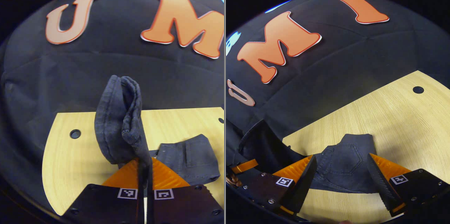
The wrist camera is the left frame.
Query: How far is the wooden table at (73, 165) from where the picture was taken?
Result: 15.5 inches
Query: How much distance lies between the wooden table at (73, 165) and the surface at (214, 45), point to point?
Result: 32.4 inches
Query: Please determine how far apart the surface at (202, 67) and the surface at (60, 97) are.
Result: 28.9 inches
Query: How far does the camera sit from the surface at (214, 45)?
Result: 9.0 inches
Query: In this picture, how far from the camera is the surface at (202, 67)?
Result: 13.4 inches
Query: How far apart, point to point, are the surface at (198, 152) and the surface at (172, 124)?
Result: 9.8 inches
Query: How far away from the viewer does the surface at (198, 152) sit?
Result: 11.7 inches
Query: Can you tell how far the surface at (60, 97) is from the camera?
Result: 22.2 inches
